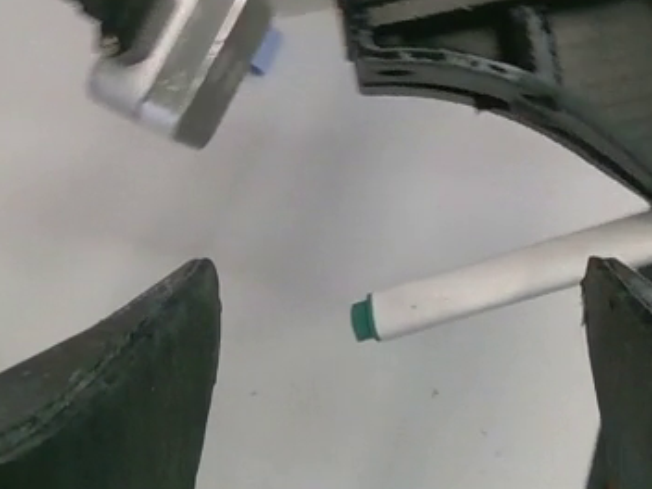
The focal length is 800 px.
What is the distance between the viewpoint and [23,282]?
43.6 cm

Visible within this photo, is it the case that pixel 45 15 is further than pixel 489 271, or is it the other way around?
pixel 45 15

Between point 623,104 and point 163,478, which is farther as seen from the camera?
point 623,104

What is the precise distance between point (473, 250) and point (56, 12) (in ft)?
1.12

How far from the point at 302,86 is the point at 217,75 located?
0.910 ft

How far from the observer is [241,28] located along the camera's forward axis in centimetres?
17.6

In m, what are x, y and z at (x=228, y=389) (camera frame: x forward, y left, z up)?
(0.372, 0.043, -0.065)

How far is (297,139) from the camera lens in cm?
43.2

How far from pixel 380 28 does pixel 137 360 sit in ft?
0.29

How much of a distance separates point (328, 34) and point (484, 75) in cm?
31.5

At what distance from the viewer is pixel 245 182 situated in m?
0.43

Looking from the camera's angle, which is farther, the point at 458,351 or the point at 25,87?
the point at 25,87

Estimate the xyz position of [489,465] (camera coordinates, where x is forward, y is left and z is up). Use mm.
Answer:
(322, -67, -89)

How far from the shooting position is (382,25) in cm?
16.0

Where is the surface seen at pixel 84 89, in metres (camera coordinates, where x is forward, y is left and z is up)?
(0.498, 0.146, 0.095)

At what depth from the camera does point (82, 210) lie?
0.45 metres

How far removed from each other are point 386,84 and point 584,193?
0.22 m

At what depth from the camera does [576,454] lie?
31.4 cm

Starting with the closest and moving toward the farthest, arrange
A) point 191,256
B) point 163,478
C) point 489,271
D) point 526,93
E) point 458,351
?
point 163,478
point 526,93
point 489,271
point 458,351
point 191,256

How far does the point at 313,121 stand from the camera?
0.43m

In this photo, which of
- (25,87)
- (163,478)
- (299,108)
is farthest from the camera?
(25,87)

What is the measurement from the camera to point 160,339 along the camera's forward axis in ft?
0.38

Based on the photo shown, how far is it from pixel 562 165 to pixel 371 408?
147 mm
